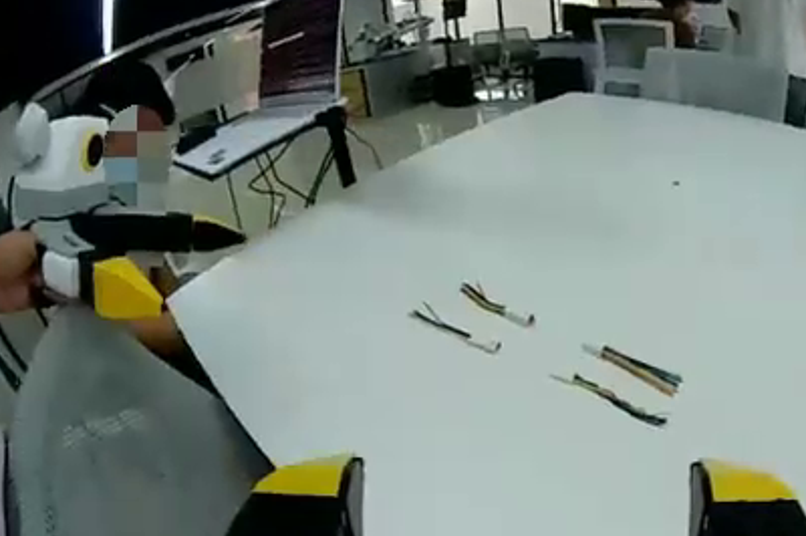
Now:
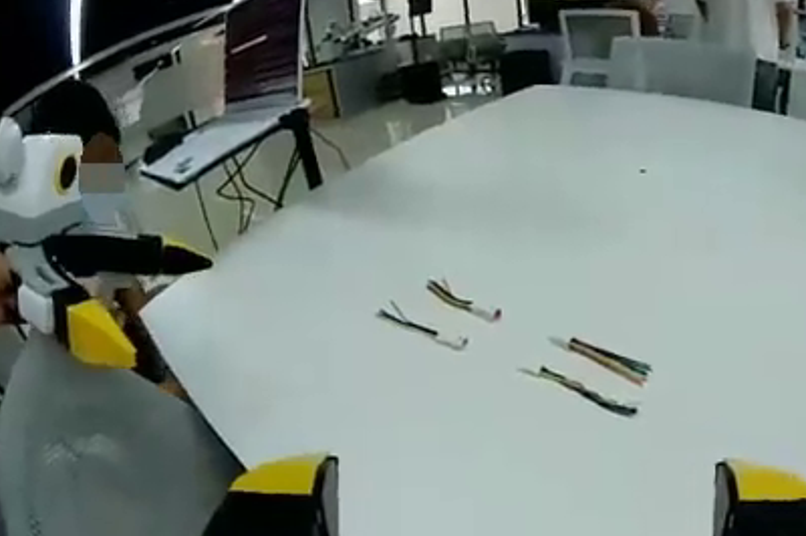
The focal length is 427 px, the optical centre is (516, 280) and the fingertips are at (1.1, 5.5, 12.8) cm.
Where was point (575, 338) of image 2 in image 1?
[608, 346]
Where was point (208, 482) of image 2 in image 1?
[233, 476]
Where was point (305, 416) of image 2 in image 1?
[334, 411]
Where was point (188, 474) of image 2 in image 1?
[212, 465]
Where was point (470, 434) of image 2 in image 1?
[500, 438]
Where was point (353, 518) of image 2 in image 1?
[375, 516]
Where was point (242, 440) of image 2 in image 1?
[270, 437]
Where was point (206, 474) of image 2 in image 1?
[231, 467]
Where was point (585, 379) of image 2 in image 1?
[616, 388]
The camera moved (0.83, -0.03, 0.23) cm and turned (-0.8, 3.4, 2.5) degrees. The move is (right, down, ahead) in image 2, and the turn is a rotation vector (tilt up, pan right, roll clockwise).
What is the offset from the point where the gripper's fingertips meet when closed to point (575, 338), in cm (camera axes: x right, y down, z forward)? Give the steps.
Same point in image 1: (608, 346)
Lens distortion: small
Without the rotation = (608, 346) rotated by (0.8, -3.4, -2.5) degrees = (584, 336)
Parallax in x = 584 - 575 = 9 px, too small to triangulate
Depth by eye ≈ 33.1 cm
Right of the camera = (x - centre x) * depth / focal length = (575 - 516) * 33.1 / 427 = 4.6 cm
Down from the camera = (y - centre y) * depth / focal length = (338 - 280) * 33.1 / 427 = 4.5 cm
From the fingertips = (right, down, depth) - fingertips = (4.6, 4.5, 33.1) - (1.1, 5.5, 12.8) = (3.5, -1.0, 20.3) cm
If I closed now, would that point be between the fingertips? no
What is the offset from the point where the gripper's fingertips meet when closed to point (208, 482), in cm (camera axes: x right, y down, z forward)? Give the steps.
Same point in image 1: (233, 476)
Lens distortion: too large to triangulate
Depth by eye ≈ 21.5 cm
Right of the camera ≈ -21.5 cm
Down from the camera ≈ 14.1 cm
From the fingertips = (right, down, depth) - fingertips = (-21.5, 14.1, 21.5) - (1.1, 5.5, 12.8) = (-22.6, 8.6, 8.7) cm
If I closed now, would that point be between the fingertips? no
